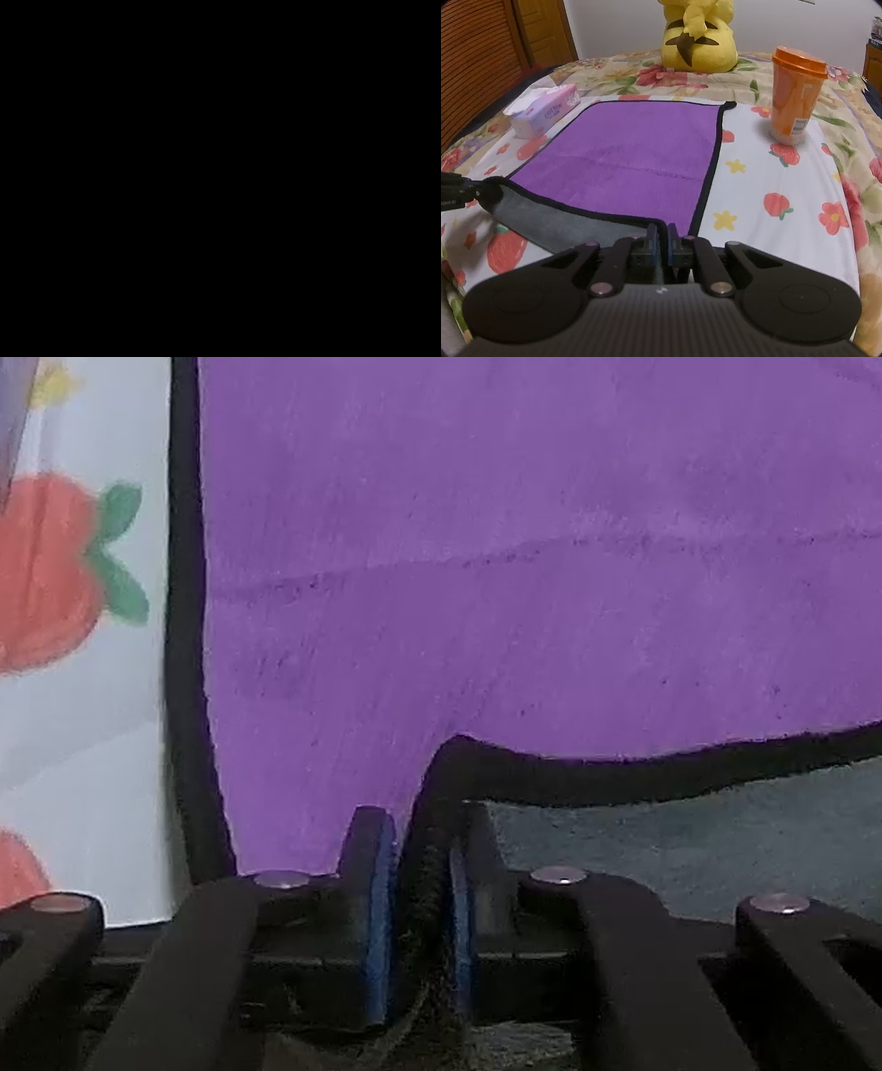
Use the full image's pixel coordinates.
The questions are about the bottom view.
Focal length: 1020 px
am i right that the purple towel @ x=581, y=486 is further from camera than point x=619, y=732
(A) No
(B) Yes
B

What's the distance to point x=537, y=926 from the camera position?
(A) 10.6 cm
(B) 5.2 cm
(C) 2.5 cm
A

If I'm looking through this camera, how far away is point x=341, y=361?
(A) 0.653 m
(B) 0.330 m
B

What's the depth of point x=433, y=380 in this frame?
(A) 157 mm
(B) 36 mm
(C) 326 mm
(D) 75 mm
C

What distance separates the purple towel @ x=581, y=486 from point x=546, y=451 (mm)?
19 mm.

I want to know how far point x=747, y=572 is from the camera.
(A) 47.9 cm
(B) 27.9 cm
B

